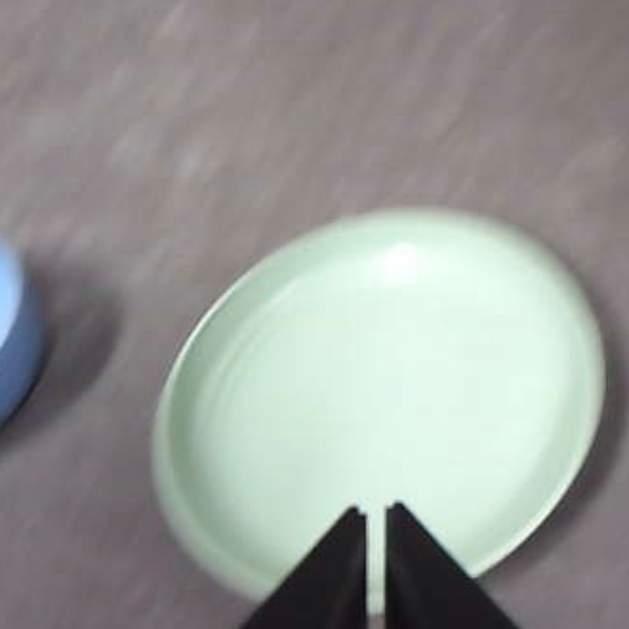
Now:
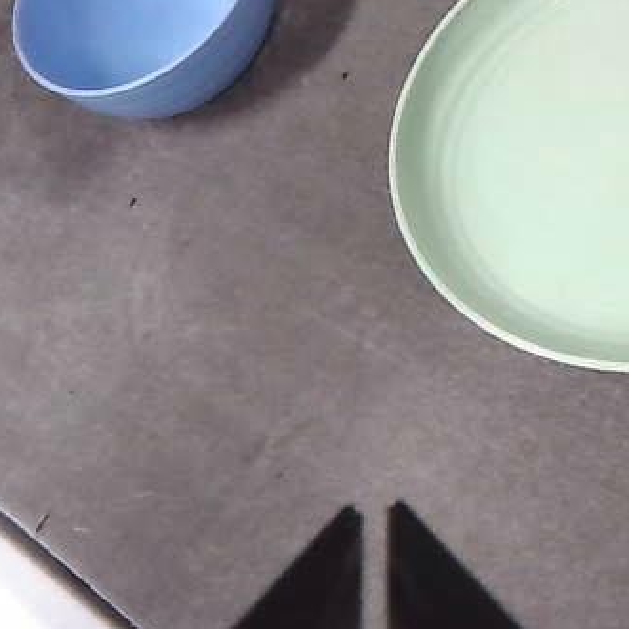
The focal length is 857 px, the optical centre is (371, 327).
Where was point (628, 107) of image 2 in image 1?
[354, 380]
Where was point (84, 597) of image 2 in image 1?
out of view
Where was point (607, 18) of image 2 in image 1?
[325, 314]
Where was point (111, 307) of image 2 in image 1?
out of view
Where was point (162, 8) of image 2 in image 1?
out of view
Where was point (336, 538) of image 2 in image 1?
on the gripper
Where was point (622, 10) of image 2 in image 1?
[335, 307]
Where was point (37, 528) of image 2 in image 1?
out of view
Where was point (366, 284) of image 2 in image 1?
[156, 577]
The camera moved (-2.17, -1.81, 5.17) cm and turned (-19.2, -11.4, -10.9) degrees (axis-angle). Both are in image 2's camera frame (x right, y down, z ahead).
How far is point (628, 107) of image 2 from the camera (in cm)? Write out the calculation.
Same point in image 1: (354, 380)
Lens distortion: small
With the camera's turn undone = (354, 380) rotated by (19.2, 11.4, 10.9) degrees = (548, 99)
Shift in x = 548 - 628 = -80 px
Pixels from centre = 548 - 371 = 177 px
Depth = (focal length * move right - pixels from centre * move ahead) / shift = (857 * (-2.17) - 177 * 5.17) / (-80) = (-1859.69 - 915.09) / (-80) = -2774.78 / (-80) = 34.7 cm
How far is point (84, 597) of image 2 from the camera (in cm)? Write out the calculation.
Same point in image 1: out of view, so can't triangulate
Depth: about 36.0 cm
